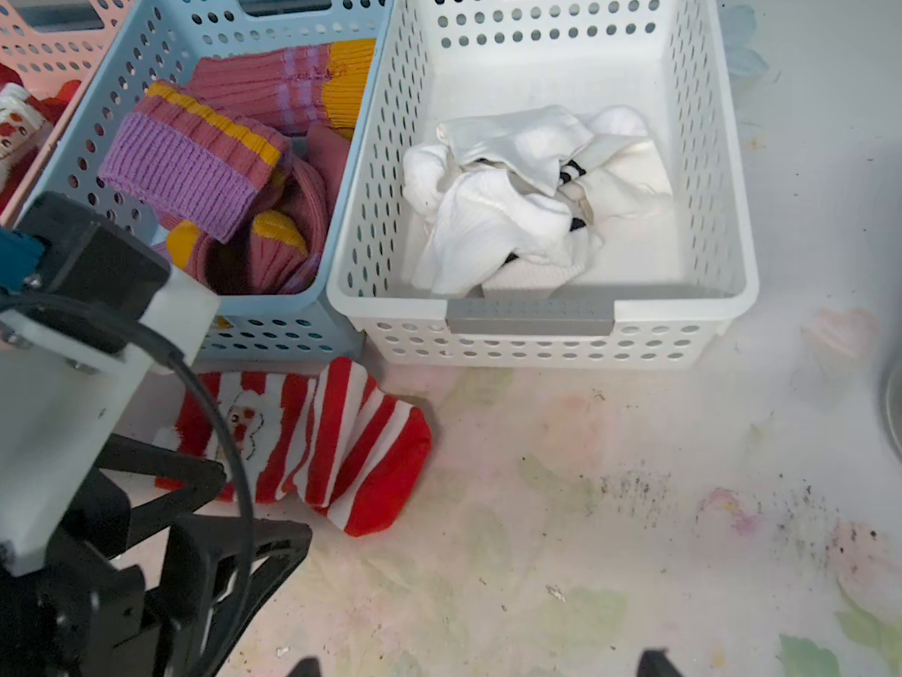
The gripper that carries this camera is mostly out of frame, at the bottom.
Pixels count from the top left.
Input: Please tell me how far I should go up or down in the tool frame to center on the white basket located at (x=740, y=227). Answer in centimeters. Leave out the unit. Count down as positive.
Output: -3.9
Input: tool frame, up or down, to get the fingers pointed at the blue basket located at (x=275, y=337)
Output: down
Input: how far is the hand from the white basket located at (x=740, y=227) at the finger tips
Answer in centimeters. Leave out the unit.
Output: 23.8
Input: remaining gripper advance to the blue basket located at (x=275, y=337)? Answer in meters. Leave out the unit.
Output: 0.229
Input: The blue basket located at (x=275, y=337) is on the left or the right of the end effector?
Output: left
